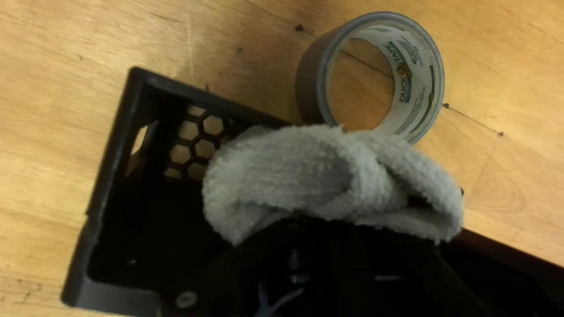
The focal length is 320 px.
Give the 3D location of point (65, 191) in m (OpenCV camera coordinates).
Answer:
(-0.147, 0.021, 0.218)

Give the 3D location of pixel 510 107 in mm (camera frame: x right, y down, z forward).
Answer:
(207, -48, 295)

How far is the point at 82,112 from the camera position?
212 millimetres

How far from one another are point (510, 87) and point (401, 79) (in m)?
0.12

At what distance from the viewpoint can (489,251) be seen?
0.348 feet

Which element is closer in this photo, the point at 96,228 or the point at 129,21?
the point at 96,228

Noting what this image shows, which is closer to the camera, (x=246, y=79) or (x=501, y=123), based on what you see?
(x=246, y=79)

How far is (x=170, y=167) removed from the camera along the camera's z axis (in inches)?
8.72

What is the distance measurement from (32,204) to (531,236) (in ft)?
1.45

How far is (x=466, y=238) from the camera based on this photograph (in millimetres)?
116

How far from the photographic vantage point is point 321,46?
0.20 m

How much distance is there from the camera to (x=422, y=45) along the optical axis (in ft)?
0.69

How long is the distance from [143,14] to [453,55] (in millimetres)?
240

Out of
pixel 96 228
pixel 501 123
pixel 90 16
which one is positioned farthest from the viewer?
pixel 501 123

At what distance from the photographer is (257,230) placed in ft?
0.40

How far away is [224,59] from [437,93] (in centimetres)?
14.7

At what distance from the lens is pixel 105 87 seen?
212 mm
